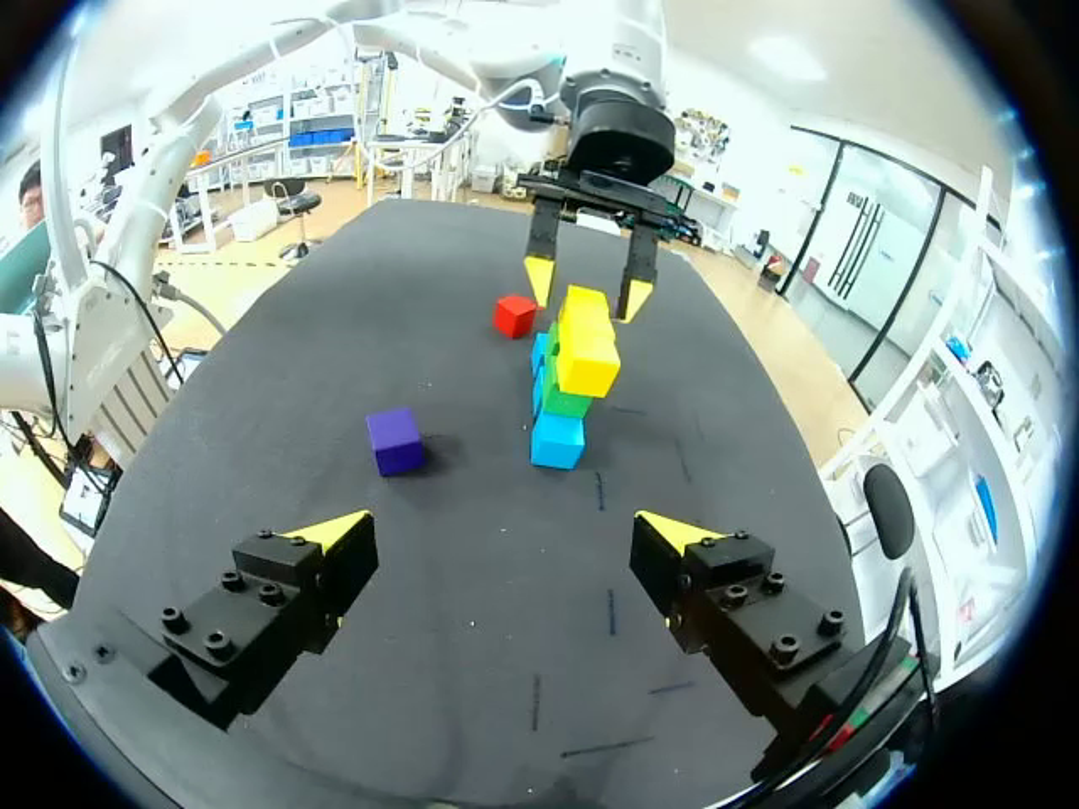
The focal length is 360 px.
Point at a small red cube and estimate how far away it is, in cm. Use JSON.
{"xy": [515, 312], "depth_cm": 34.1}
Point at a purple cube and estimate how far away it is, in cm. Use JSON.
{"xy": [395, 437], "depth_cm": 21.0}
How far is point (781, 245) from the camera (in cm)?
367.2
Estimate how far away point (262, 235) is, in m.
2.145
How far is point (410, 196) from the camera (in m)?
2.540
